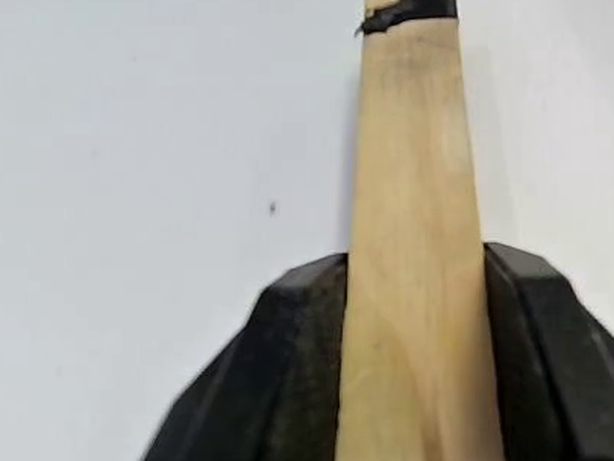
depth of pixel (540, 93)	5.4 inches
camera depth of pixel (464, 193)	3.8 inches
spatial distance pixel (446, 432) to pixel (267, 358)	1.3 inches
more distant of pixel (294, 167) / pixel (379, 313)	pixel (294, 167)
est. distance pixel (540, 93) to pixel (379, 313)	3.9 inches
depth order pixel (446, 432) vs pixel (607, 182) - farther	pixel (607, 182)
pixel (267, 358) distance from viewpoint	2.5 inches
